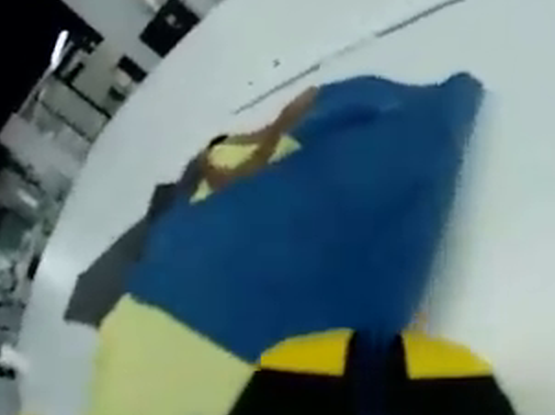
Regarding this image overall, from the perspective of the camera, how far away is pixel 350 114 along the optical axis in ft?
0.677

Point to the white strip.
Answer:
(405, 11)

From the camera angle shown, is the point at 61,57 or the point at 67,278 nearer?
the point at 67,278

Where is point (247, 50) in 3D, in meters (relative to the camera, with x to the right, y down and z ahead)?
(-0.046, -0.201, 0.474)

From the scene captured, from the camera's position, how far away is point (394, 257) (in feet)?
0.437

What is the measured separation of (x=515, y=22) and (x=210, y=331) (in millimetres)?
237

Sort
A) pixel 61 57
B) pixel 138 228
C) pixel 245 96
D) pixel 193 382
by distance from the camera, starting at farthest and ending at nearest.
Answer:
pixel 61 57
pixel 138 228
pixel 245 96
pixel 193 382

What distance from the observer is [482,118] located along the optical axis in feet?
0.481

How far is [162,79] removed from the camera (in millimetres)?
929

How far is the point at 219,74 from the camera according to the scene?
1.681 feet

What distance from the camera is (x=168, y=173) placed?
45.2 centimetres

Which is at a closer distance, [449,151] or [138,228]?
[449,151]

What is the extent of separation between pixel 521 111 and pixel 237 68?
0.383 m

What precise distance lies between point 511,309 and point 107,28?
11.089 feet

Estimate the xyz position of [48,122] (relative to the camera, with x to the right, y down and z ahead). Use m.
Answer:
(-3.746, -1.166, 5.307)

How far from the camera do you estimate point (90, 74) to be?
527.0cm

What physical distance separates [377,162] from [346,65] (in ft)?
0.423

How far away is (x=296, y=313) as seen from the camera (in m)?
0.160

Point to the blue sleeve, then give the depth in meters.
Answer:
[315,213], 0.180 meters
